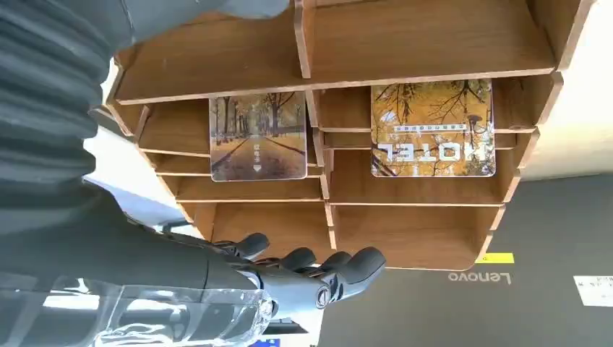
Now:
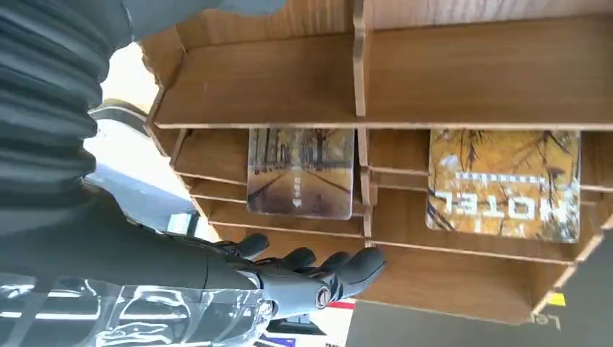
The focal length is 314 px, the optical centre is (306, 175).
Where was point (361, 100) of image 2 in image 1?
[305, 63]
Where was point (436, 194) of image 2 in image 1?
[379, 146]
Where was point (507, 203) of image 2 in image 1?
[438, 149]
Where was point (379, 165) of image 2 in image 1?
[328, 126]
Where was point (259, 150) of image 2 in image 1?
[220, 122]
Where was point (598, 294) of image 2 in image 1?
[540, 250]
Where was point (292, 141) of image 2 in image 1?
[249, 112]
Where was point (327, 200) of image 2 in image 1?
[285, 163]
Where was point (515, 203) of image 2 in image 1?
[444, 148]
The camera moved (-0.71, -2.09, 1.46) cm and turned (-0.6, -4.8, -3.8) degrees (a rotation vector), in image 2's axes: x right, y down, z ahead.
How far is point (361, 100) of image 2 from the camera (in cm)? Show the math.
Match in image 1: (305, 63)
Lens distortion: small
Without the rotation = (305, 63) rotated by (0.6, 4.8, 3.8) degrees = (339, 60)
Shift in y = 60 − 100 = -40 px
Pixels from centre = 60 − 175 = -115 px
Depth = (focal length × move down − pixels from centre × move ahead) ÷ shift = (314 × (-2.09) − (-115) × 1.46) ÷ (-40) = (-656.26 − (-167.9)) ÷ (-40) = -488.36 ÷ (-40) = 12.2 cm
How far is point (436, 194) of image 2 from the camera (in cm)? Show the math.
Match in image 1: (379, 146)
Lens distortion: small
Without the rotation = (379, 146) rotated by (0.6, 4.8, 3.8) degrees = (409, 148)
Shift in y = 148 − 194 = -46 px
Pixels from centre = 148 − 175 = -27 px
Depth = (focal length × move down − pixels from centre × move ahead) ÷ shift = (314 × (-2.09) − (-27) × 1.46) ÷ (-46) = (-656.26 − (-39.42)) ÷ (-46) = -616.84 ÷ (-46) = 13.4 cm
